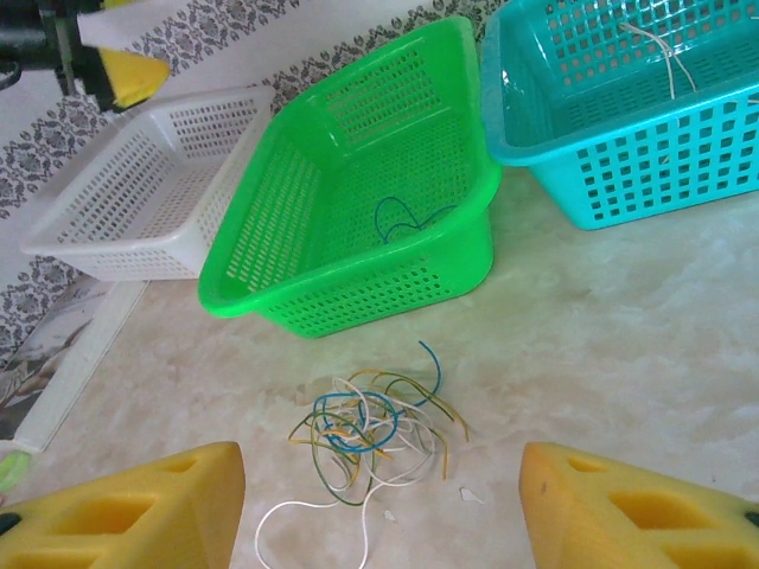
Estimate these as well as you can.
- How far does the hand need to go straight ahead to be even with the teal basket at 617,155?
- It's 207 mm.
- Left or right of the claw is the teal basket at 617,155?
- Pretty sure it's right.
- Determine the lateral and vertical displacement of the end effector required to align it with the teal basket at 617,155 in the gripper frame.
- Shift 138 mm right and 25 mm up.
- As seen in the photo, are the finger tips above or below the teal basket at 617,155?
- The finger tips appear below the teal basket at 617,155 in the photo.
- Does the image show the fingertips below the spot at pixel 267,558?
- No.
